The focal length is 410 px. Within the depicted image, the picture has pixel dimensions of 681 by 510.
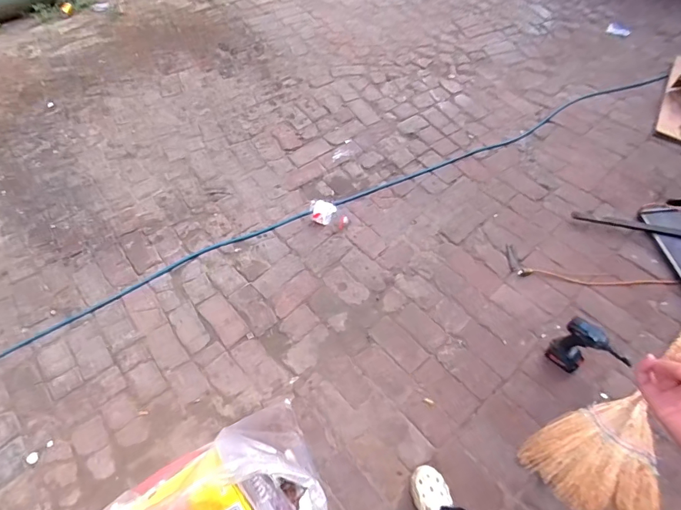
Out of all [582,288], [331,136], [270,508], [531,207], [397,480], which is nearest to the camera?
[270,508]

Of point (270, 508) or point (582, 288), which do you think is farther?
point (582, 288)

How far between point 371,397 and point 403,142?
1.285m

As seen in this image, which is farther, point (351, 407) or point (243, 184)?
point (243, 184)

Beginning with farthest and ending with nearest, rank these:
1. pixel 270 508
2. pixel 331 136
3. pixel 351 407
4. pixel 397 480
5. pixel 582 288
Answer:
pixel 331 136, pixel 582 288, pixel 351 407, pixel 397 480, pixel 270 508

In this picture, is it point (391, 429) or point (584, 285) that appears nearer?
point (391, 429)

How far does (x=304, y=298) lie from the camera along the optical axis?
1.702 metres

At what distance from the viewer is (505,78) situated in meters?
2.316

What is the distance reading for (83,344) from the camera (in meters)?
1.616

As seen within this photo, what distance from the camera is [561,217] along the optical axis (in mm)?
1845

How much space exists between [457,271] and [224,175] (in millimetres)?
1201

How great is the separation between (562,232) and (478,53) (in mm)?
1231

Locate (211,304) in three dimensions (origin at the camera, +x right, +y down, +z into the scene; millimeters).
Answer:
(-530, 204, 1693)

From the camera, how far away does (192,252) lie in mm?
1825

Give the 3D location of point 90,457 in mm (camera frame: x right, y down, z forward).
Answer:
(-868, 703, 1432)

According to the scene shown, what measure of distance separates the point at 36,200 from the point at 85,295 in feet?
2.037

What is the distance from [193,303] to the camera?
1694 mm

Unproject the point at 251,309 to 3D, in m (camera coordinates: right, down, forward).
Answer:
(-0.362, 0.221, 1.679)

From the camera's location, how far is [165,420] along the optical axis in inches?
58.21

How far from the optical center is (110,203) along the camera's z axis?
196.5 cm

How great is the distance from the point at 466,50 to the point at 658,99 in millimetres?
1028

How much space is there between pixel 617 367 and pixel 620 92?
1.441 metres

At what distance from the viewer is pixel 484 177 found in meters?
1.970
